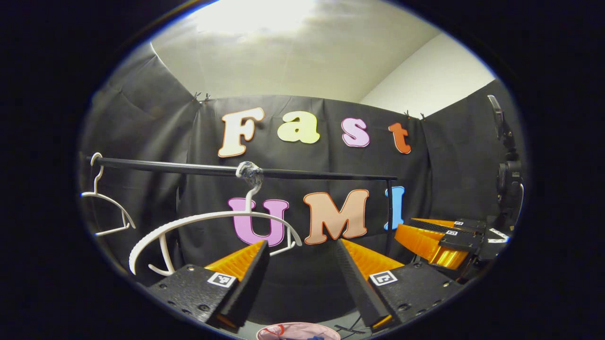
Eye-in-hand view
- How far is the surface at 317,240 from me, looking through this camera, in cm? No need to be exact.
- 65 centimeters
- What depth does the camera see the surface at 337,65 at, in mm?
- 1512 millimeters
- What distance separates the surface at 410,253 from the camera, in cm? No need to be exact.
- 62 centimeters
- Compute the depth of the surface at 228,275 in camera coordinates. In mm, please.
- 76 millimeters
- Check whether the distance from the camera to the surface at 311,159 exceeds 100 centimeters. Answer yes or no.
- No
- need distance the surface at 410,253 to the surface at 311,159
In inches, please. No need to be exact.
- 36 inches
